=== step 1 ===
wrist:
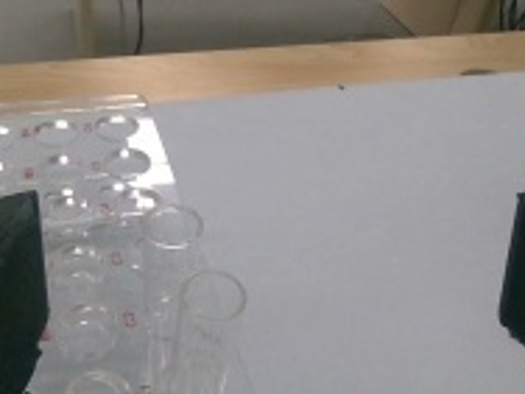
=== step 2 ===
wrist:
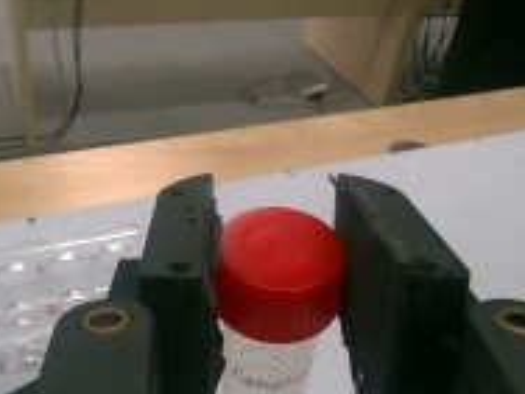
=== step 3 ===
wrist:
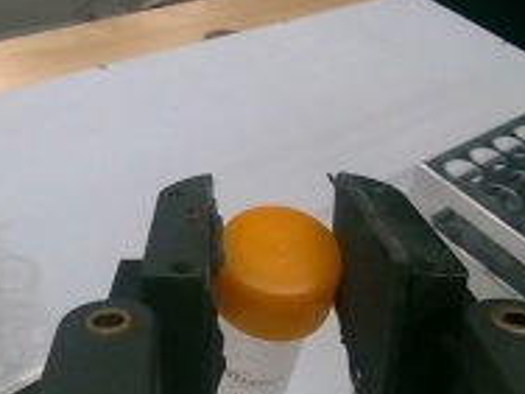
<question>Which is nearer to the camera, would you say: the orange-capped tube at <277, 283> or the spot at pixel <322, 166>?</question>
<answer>orange-capped tube at <277, 283></answer>
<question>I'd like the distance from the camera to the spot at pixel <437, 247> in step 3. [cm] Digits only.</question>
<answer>8.5</answer>
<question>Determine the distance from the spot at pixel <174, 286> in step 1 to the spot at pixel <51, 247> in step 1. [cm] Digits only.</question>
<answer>4.2</answer>
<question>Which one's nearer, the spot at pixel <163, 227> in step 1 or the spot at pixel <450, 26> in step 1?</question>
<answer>spot at pixel <163, 227> in step 1</answer>
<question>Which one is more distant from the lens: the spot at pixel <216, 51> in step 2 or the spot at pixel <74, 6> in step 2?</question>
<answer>spot at pixel <216, 51> in step 2</answer>
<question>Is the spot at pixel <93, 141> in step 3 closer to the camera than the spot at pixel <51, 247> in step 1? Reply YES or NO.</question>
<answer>NO</answer>
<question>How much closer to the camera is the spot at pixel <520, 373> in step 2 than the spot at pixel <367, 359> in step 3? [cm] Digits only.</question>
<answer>2.5</answer>
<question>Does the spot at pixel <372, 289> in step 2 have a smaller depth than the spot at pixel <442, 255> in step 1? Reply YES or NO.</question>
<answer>YES</answer>
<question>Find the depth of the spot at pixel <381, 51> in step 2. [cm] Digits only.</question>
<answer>193.5</answer>
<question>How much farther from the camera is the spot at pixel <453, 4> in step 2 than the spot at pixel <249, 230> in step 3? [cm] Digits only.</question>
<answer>175.4</answer>
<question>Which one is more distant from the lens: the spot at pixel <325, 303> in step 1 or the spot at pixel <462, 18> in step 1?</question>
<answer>spot at pixel <462, 18> in step 1</answer>
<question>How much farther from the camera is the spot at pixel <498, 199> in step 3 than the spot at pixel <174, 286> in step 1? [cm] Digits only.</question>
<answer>13.1</answer>
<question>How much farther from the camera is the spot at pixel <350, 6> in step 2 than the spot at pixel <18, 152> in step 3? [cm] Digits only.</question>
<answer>138.7</answer>
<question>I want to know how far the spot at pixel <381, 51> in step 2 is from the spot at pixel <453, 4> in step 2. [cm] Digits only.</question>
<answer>24.2</answer>
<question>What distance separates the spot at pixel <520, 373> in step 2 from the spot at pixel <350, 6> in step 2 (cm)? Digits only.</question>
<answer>180.2</answer>
